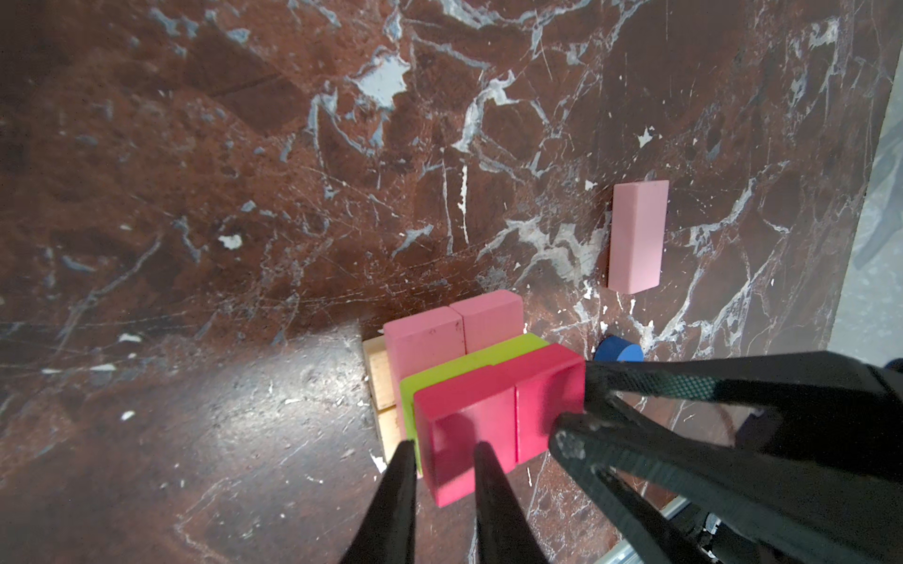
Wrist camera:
The pink bar @ (641, 198) to the right of fingertips? Write 1 for yes and 0 for no. 1
Which way along the left-right axis of the frame is the lime-green bar @ (509, 349) from the hand? Right.
Based on this camera view, which vertical direction (up or down) moves the gripper toward the pink bar @ (641, 198)? Up.
If the robot picked up the lime-green bar @ (509, 349), which way would it have to carry it in the image to reach the pink bar @ (641, 198), down or up? Up.
